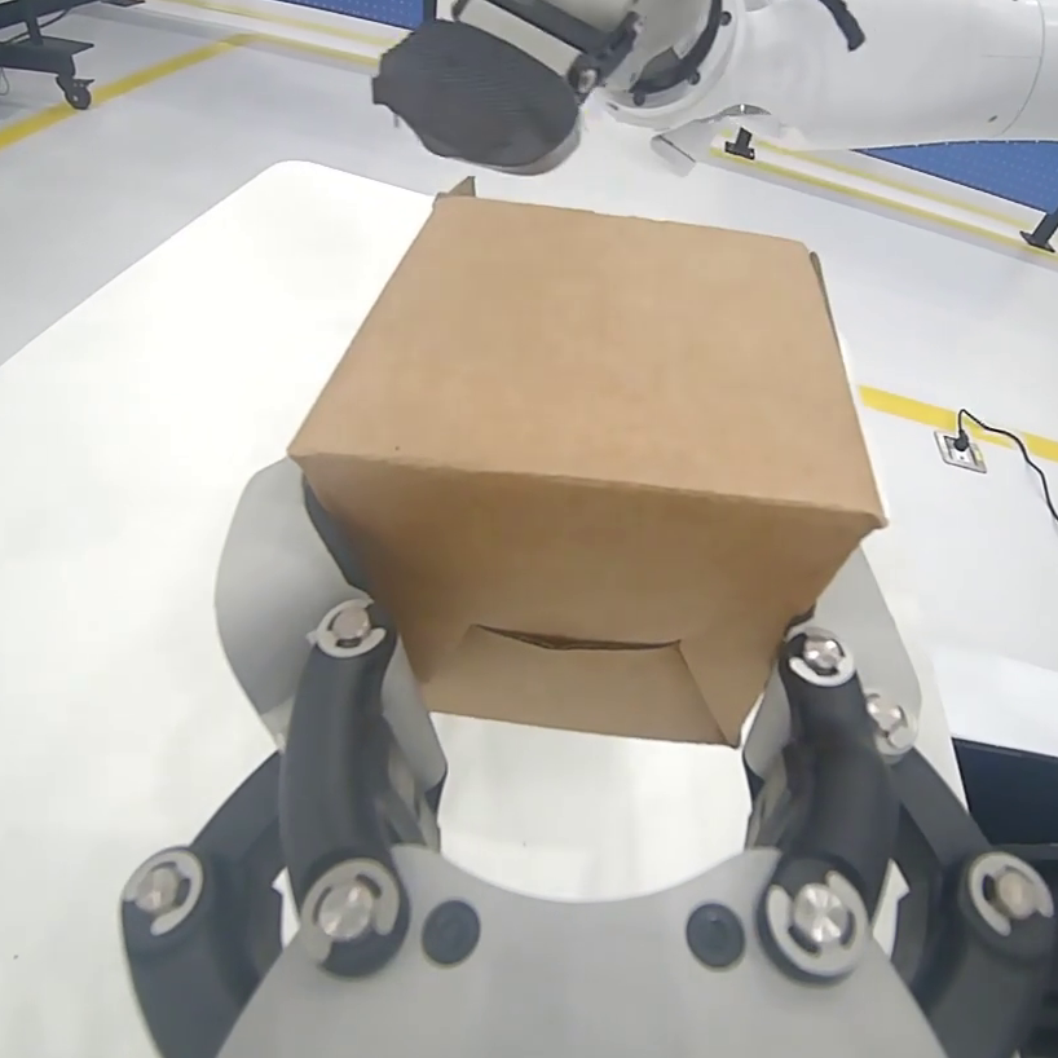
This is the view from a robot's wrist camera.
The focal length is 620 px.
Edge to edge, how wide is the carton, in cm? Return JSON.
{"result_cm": 8.1}
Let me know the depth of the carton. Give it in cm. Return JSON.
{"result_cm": 8.7}
